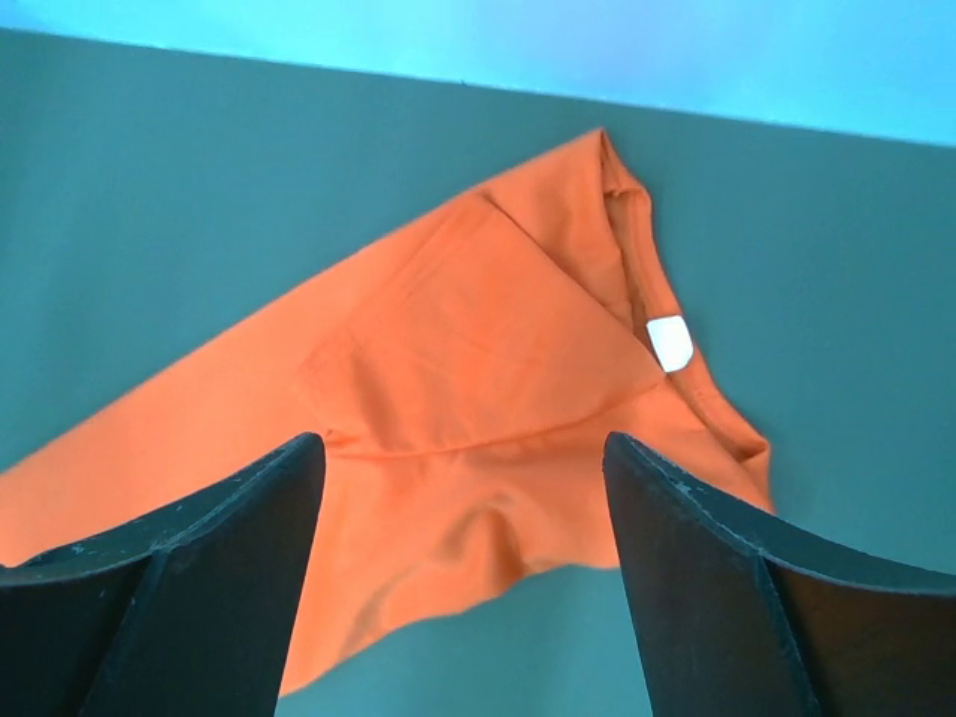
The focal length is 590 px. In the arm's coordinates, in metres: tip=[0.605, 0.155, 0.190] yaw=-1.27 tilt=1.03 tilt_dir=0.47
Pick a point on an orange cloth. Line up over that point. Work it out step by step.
Orange cloth: pixel (466, 359)
Spot straight below the gripper: (548, 441)
Error right in the image ≈ -0.044 m
Error up in the image ≈ 0.044 m
Image right, in the arm's axes = (cos(yaw), sin(yaw)) = (cos(-1.27), sin(-1.27)) = (0.296, -0.955)
Image up, in the arm's axes = (-sin(yaw), cos(yaw)) = (0.955, 0.296)
Move = error right * image right + error up * image up = -0.044 * (0.296, -0.955) + 0.044 * (0.955, 0.296) = (0.029, 0.055) m
Target = tip + move = (0.605, 0.155) + (0.029, 0.055) = (0.634, 0.210) m
Distance to move = sqrt(0.029^2 + 0.055^2) = 0.062 m
Lined up to begin with (within 0.02 m)? 0.062 >= 0.02, so no
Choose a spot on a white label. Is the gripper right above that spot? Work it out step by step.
White label: pixel (668, 332)
Spot straight below the gripper: (548, 441)
Error right in the image ≈ 0.061 m
Error up in the image ≈ 0.054 m
Image right, in the arm's axes = (cos(yaw), sin(yaw)) = (cos(-1.27), sin(-1.27)) = (0.296, -0.955)
Image up, in the arm's axes = (-sin(yaw), cos(yaw)) = (0.955, 0.296)
Move = error right * image right + error up * image up = 0.061 * (0.296, -0.955) + 0.054 * (0.955, 0.296) = (0.070, -0.042) m
Target = tip + move = (0.605, 0.155) + (0.070, -0.042) = (0.675, 0.113) m
Distance to move = sqrt(0.070^2 + (-0.042)^2) = 0.082 m
Lined up (within 0.02 m)? 0.082 >= 0.02, so no
